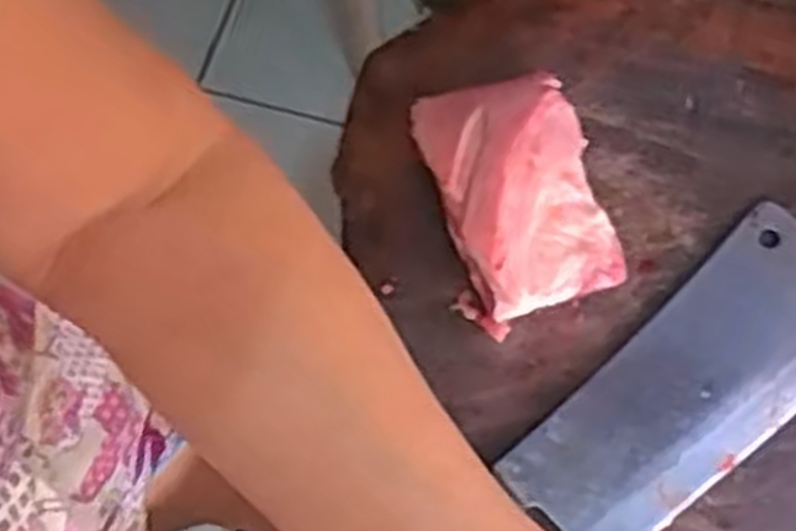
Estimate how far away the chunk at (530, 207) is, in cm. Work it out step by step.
Opposite edges: (433, 95), (501, 340)
Actual size ~ 13.7 cm
Apparent size = sqrt((501 - 433)**2 + (340 - 95)**2) = 254 px
Focal length ~ 1080 px
Depth = focal length * actual size / apparent size = 1080 * 13.7 / 254 = 58.3 cm
